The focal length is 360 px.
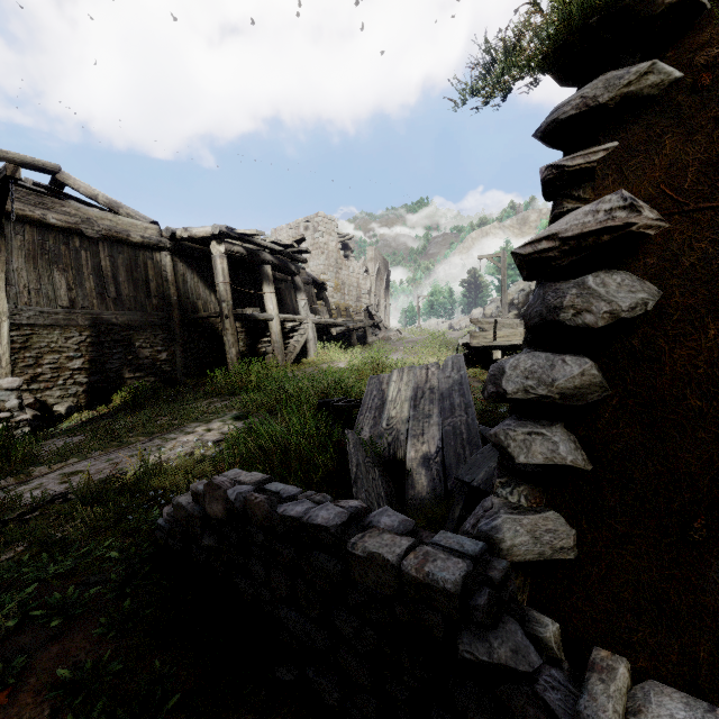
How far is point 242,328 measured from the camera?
1477cm

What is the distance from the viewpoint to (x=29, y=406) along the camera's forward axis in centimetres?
787

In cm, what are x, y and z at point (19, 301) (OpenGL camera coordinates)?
(-772, 132, -817)

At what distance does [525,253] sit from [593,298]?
34cm

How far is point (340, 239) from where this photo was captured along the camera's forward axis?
108 ft

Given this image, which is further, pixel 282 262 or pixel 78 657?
pixel 282 262

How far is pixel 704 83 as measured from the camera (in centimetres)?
116

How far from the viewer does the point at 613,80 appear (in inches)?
49.6

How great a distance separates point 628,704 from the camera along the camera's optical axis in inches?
35.8

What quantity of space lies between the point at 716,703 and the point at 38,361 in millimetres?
11187

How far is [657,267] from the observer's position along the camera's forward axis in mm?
1198

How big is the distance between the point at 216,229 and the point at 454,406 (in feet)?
32.2

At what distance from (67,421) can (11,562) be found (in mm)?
5968

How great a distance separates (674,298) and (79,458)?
6532 mm

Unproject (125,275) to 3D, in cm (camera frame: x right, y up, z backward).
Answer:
(-689, 246, -1057)

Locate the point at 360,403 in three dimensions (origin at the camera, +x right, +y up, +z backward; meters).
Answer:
(0.01, -0.63, -5.12)

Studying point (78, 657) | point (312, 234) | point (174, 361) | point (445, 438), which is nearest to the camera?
point (78, 657)

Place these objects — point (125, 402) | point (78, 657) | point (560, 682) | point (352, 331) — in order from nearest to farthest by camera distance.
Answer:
point (560, 682), point (78, 657), point (125, 402), point (352, 331)

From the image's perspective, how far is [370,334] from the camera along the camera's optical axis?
71.5 feet

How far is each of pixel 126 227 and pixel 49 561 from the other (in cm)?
1076

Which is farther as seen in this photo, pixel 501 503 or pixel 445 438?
pixel 445 438

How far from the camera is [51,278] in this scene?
28.9 feet

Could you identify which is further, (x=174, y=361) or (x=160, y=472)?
(x=174, y=361)
